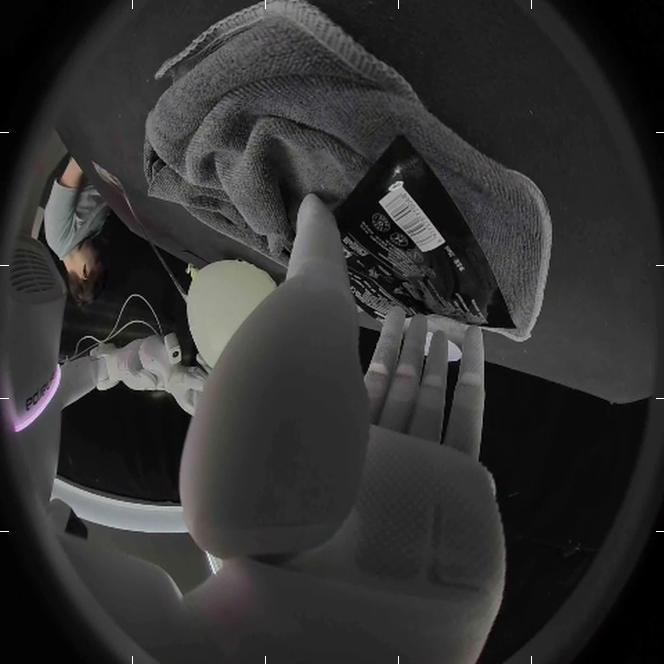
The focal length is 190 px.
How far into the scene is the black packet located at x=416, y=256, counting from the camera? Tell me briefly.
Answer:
It's 9.7 cm away.
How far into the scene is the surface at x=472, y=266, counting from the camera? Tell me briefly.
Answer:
The camera is 8.2 cm from the surface at x=472, y=266.
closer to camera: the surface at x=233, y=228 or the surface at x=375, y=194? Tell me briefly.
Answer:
Should be the surface at x=375, y=194.
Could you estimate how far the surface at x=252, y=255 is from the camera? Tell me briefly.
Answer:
25.4 cm.
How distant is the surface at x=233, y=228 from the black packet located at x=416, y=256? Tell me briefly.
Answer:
~14.6 cm
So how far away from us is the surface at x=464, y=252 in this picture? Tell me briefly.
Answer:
7.8 cm from the camera.
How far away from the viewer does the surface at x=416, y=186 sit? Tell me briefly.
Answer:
About 6.2 cm from the camera.
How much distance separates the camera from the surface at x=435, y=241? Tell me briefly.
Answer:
About 8.1 cm.
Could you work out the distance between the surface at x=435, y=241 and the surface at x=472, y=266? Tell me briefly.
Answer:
Just about 2.5 cm.
